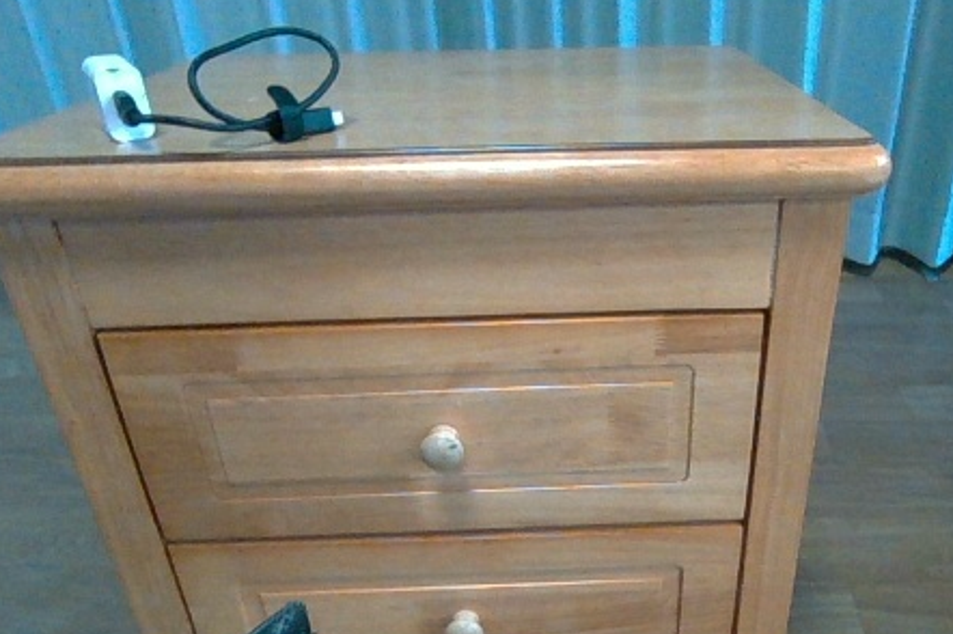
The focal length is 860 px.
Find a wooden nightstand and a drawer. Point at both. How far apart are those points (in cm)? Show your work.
Wooden nightstand: at (453, 371), depth ≈ 49.0 cm
Drawer: at (270, 432), depth ≈ 50.5 cm
Offset in the image plane ≈ 11.6 cm
Depth offset = 50.5 − 49.0 = 1.5 cm
Straight-line distance = √(offset in the image plane² + depth offset²) = √(11.6² + 1.5²) = 11.7 cm
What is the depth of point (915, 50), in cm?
152.5
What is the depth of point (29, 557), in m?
0.935
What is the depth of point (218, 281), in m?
0.454
